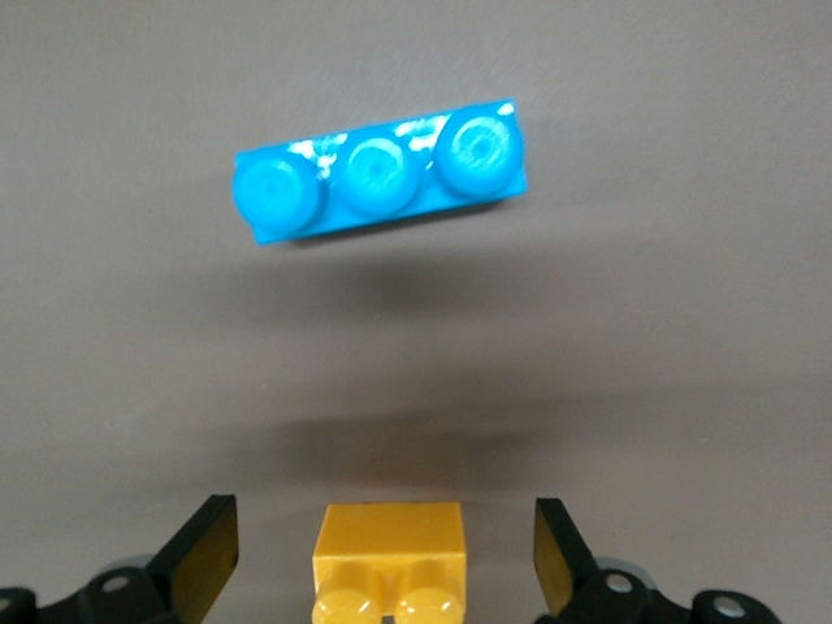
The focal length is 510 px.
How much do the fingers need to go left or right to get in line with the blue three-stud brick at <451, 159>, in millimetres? Laterally, the blue three-stud brick at <451, 159> lies away from the gripper tips by 20 millimetres right.
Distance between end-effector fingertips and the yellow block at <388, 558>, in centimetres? The distance separating the yellow block at <388, 558> from the fingertips is 5.3 centimetres.
